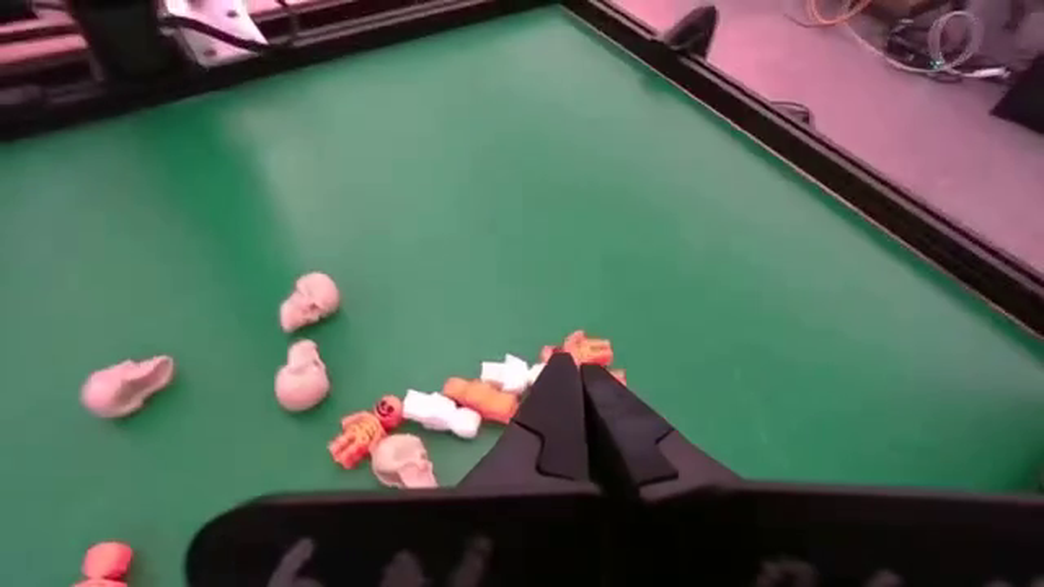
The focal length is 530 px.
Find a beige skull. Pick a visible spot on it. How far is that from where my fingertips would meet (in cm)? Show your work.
Where the fingertips would meet: pixel (575, 385), depth ~ 10.9 cm
Beige skull: pixel (403, 470), depth ~ 21.4 cm
Forward = object depth - fingertip depth = 21.4 - 10.9 = 10.5 cm
Right of the fingertips ~ -5.9 cm
Down from the fingertips ~ 5.2 cm
Straight-line distance = sqrt(forward**2 + right**2 + down**2) = sqrt(10.5**2 + (-5.9)**2 + 5.2**2) = 13.1 cm
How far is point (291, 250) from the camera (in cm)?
30.2
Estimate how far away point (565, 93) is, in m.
0.42
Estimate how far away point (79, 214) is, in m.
0.31
